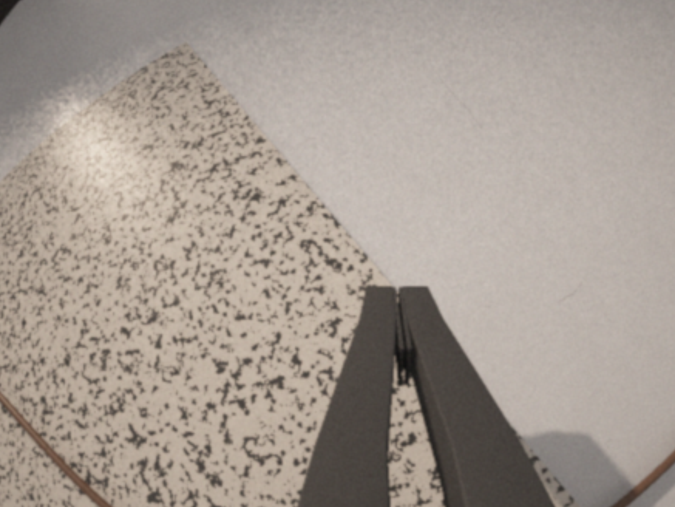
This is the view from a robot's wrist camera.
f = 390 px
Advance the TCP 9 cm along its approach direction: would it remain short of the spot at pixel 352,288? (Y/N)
N
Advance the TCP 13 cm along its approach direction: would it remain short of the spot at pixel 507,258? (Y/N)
N
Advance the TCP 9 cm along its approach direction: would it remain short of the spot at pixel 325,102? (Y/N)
Y
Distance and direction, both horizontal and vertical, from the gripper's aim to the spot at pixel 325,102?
Approximately 4.1 cm to the left and 7.6 cm up.
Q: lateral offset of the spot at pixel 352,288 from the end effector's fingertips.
1.9 cm to the left or so.
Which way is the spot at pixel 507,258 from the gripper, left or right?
I'd say right.
